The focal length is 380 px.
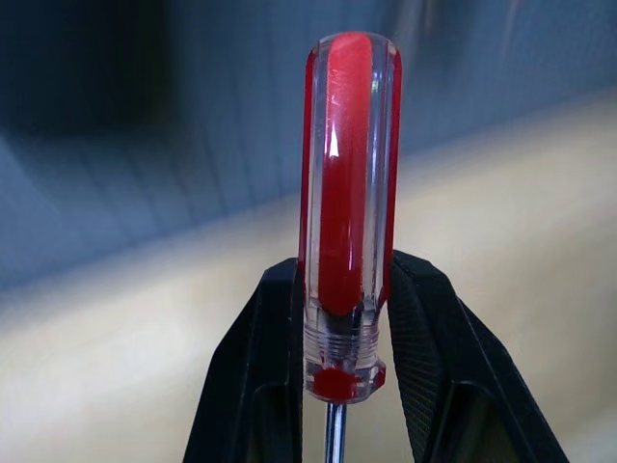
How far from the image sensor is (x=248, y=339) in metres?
0.070

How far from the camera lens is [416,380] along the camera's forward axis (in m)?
0.070

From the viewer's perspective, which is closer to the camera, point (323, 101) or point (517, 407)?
point (517, 407)

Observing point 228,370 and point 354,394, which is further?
point 354,394

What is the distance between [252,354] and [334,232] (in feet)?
0.107

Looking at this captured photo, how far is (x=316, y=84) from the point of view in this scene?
85mm

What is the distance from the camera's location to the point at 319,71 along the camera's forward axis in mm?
84

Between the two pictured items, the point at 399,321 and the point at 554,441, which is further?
the point at 399,321

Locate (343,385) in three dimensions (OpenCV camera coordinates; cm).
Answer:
(0.9, 3.6, 9.0)

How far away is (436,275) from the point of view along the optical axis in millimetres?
82

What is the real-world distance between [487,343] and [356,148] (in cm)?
4.6

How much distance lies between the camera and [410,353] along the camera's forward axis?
74 mm

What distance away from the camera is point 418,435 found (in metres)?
0.070

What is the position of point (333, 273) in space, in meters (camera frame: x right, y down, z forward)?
(0.006, 0.009, 0.085)

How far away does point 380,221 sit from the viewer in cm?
8.6

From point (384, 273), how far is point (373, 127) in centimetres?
3.3

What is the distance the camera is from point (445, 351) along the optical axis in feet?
0.204

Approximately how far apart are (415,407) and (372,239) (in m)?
0.035

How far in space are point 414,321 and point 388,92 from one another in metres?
0.049

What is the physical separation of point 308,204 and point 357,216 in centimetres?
1.3

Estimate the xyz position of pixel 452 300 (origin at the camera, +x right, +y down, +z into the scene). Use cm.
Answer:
(2.8, 1.3, 7.3)
